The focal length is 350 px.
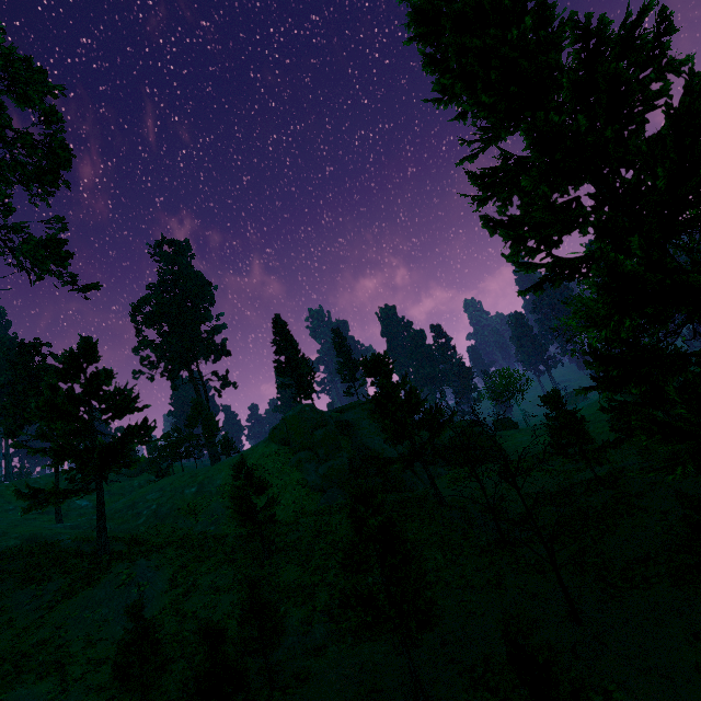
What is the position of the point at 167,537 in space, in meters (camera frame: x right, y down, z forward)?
(-15.52, 15.80, 29.66)

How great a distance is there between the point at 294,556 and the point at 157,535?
55.3ft

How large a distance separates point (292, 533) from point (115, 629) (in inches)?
396

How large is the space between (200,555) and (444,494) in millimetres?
17701

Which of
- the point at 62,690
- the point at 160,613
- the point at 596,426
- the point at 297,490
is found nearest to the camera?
the point at 62,690

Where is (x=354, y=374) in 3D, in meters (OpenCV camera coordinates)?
(0.68, 4.17, 62.03)

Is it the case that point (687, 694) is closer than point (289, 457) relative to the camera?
Yes

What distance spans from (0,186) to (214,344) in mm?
32715

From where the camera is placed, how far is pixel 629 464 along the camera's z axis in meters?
22.7

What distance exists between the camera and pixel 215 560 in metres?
21.6

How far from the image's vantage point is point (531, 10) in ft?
36.2

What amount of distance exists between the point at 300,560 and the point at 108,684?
9.37m

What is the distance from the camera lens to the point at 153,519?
32.9m

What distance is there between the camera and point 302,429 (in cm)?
3709

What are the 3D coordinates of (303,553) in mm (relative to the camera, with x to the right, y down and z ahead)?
(-2797, 12210, 21062)

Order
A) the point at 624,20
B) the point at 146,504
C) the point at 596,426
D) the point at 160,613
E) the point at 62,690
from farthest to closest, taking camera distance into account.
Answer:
1. the point at 596,426
2. the point at 146,504
3. the point at 160,613
4. the point at 62,690
5. the point at 624,20

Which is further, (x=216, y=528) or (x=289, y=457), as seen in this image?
(x=289, y=457)

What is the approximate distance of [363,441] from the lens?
36875 millimetres

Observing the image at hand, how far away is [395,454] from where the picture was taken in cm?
3519

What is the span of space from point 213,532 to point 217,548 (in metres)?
7.87

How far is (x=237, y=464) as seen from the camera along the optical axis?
70.8ft

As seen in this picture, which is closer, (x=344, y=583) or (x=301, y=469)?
(x=344, y=583)

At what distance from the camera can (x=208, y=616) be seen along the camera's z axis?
1720cm
